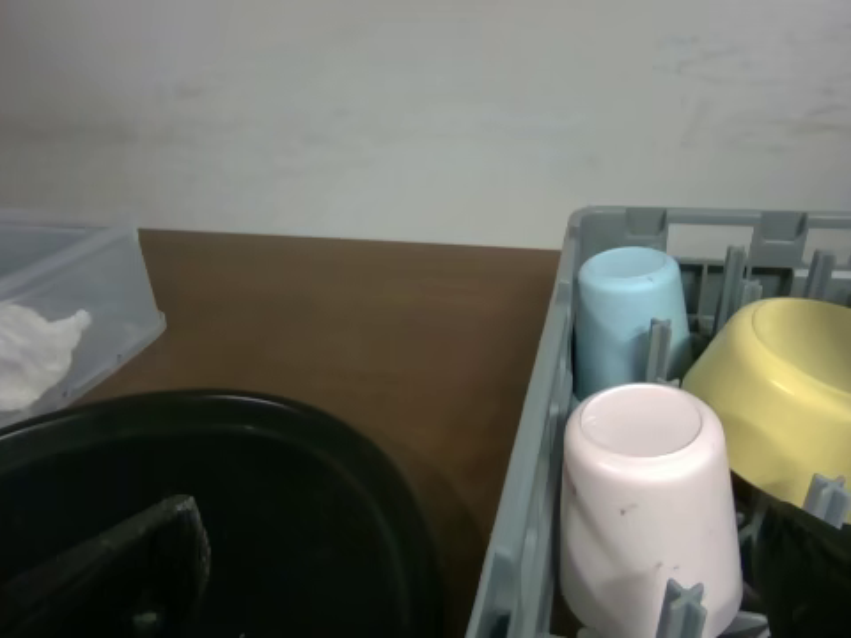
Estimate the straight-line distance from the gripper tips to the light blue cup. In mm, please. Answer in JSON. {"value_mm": 243}
